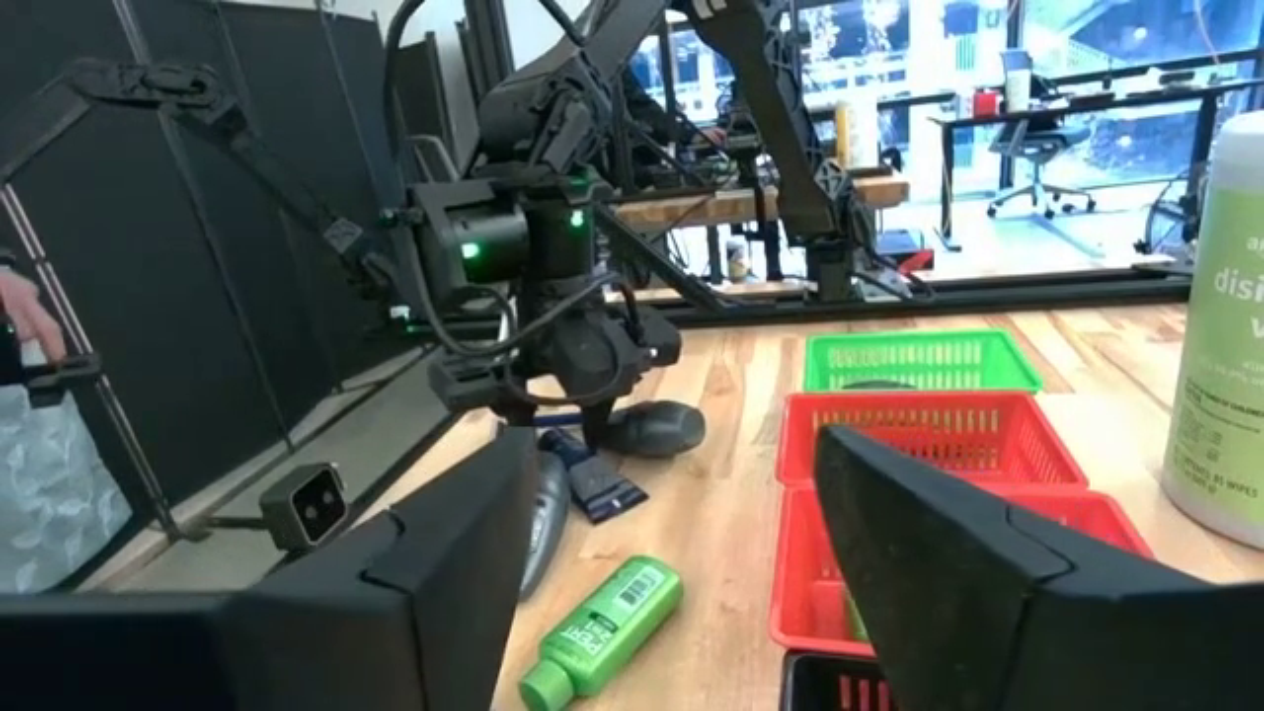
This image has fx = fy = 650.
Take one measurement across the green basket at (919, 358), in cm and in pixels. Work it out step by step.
Real span ≈ 15.9 cm
Opposite edges: (808, 359), (1028, 361)
Apparent span = √((1028 − 808)² + (361 − 359)²) = 220 px
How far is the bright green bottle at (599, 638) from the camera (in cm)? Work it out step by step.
Real span ≈ 3.5 cm
Opposite edges: (573, 612), (625, 663)
Apparent span = √((625 − 573)² + (663 − 612)²) = 73 px
Depth = focal length × real span ÷ apparent span = 650 × 3.5 ÷ 73 = 31.2 cm
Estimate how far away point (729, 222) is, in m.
1.743
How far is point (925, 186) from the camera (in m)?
4.393
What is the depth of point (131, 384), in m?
2.132
